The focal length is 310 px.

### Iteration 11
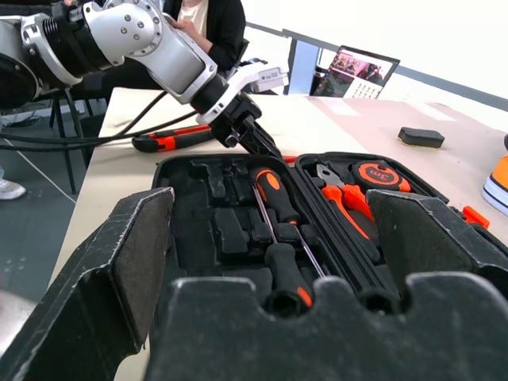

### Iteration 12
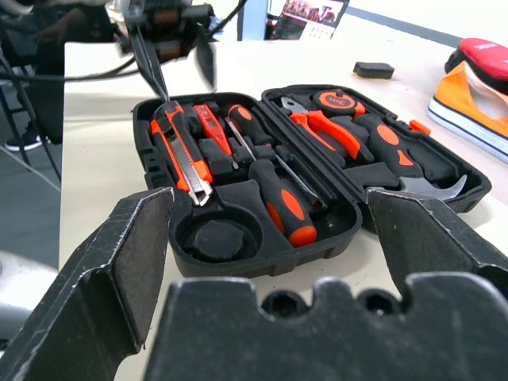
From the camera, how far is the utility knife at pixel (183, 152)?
It's 11.1in away.
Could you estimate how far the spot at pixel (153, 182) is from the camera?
I'd estimate 9.6in.
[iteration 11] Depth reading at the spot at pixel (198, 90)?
12.8in from the camera.
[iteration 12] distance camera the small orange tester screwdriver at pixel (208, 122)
It's 13.0in away.
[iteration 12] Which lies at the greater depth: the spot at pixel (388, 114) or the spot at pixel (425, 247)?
Looks like the spot at pixel (388, 114).
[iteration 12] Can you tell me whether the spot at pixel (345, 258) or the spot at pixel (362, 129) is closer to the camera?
The spot at pixel (345, 258) is closer.
